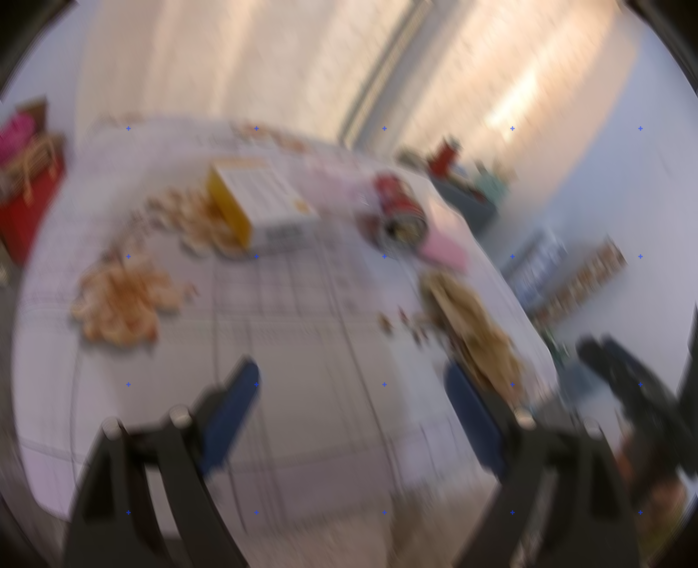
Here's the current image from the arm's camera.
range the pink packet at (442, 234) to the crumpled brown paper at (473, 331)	5 inches
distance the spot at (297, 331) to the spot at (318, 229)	5 inches
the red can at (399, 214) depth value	10 inches
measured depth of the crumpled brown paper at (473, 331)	9 inches
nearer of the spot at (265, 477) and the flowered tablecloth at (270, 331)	the spot at (265, 477)
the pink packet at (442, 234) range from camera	11 inches
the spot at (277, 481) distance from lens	4 inches
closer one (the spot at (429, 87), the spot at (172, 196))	the spot at (172, 196)
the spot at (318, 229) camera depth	10 inches
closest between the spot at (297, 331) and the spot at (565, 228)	the spot at (297, 331)
